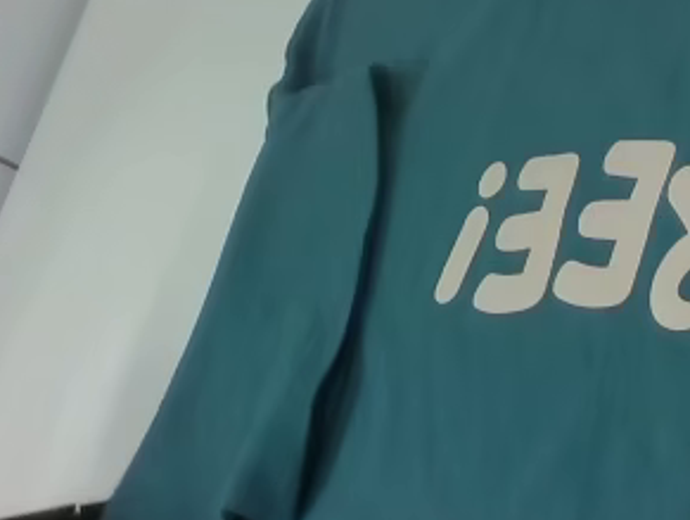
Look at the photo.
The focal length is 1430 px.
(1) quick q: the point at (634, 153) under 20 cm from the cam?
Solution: No
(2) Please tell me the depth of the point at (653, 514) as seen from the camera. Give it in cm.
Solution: Around 36.7 cm
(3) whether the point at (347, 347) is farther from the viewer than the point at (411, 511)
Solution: Yes
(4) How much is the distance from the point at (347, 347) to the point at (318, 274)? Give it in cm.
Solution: Around 4.1 cm
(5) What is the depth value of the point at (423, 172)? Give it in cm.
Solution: Around 53.3 cm
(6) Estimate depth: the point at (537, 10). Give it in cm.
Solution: Around 51.0 cm
